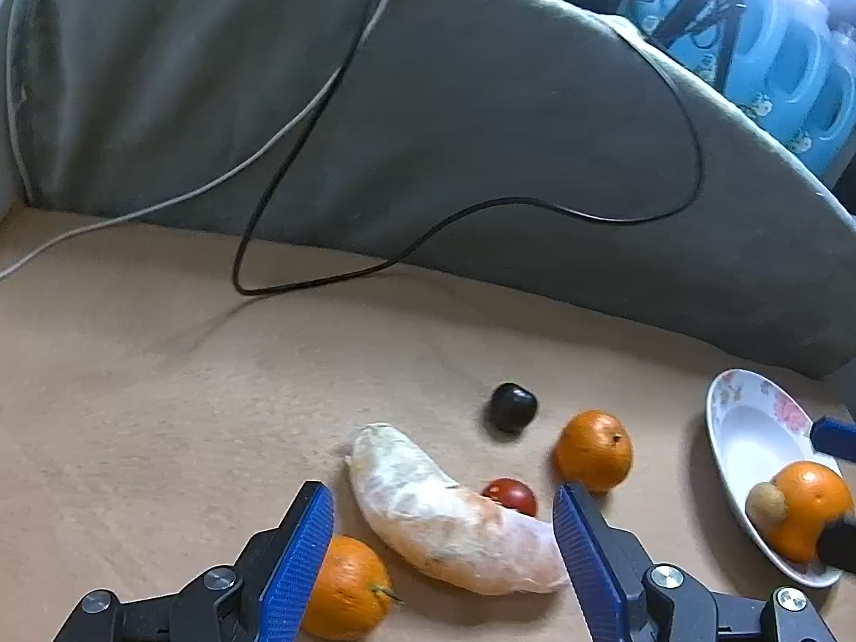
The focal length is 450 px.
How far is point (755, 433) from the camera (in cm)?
29.2
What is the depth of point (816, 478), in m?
0.200
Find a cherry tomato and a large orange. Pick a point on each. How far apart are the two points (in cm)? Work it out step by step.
Cherry tomato: at (507, 493), depth ≈ 18.1 cm
Large orange: at (352, 595), depth ≈ 12.7 cm
Difference in the image plane ≈ 5.8 cm
Depth difference = 18.1 - 12.7 = 5.4 cm
Distance = sqrt(difference in the image plane^2 + depth difference^2) = sqrt(5.8^2 + 5.4^2) = 7.9 cm
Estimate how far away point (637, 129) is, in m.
0.222
